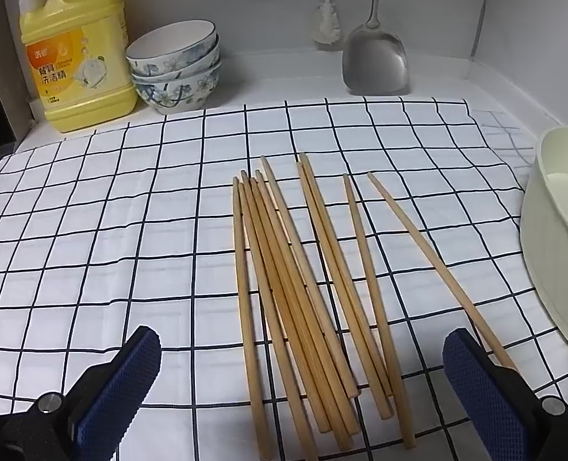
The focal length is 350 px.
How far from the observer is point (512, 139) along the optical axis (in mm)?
367

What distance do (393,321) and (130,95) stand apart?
1.312 feet

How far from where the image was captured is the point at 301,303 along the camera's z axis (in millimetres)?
225

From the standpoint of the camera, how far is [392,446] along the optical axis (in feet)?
0.527

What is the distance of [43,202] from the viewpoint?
30.5cm

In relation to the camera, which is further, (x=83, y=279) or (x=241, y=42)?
(x=241, y=42)

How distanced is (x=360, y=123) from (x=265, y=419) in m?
0.312

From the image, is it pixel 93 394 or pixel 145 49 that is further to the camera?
pixel 145 49

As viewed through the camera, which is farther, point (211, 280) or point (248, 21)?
point (248, 21)

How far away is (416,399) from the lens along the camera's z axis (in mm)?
179

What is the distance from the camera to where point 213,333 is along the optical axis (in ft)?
0.703

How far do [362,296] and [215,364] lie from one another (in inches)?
4.19

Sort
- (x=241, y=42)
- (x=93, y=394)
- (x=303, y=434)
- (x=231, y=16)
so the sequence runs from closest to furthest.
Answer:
(x=93, y=394) → (x=303, y=434) → (x=231, y=16) → (x=241, y=42)

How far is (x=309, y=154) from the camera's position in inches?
13.55

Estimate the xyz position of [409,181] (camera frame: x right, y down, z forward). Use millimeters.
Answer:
(117, -46, 313)

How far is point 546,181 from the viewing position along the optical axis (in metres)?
0.195

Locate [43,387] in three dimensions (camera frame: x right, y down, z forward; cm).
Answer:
(-16.4, 10.5, 17.9)

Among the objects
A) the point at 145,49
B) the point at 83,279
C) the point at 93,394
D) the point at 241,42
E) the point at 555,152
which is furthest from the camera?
the point at 241,42

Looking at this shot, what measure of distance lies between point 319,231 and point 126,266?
0.151m

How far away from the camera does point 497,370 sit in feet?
0.252

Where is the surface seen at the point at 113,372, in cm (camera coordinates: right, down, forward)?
(-4.5, 3.7, 7.9)

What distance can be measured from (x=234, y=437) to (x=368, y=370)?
87 mm

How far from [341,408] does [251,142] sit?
0.269 meters
